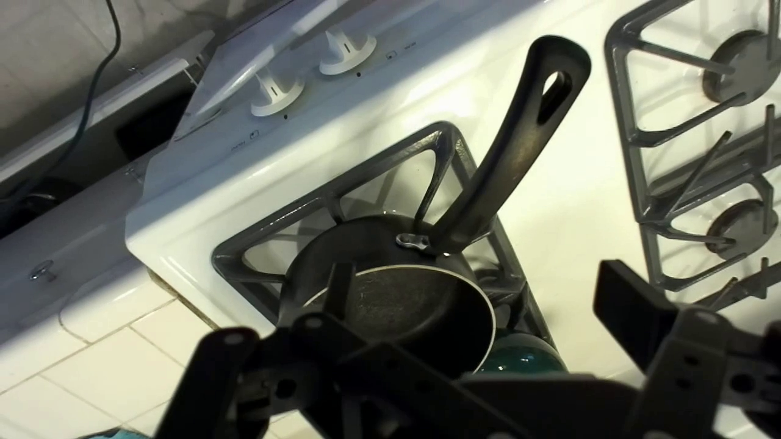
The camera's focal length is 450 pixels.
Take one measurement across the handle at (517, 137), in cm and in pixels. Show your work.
Real size ≈ 15.3 cm
Edge pixels: (455, 252), (570, 41)
Apparent size = √((570 − 455)² + (252 − 41)²) = 240 px
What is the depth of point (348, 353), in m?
0.099
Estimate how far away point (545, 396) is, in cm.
9.1
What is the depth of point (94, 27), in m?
1.100
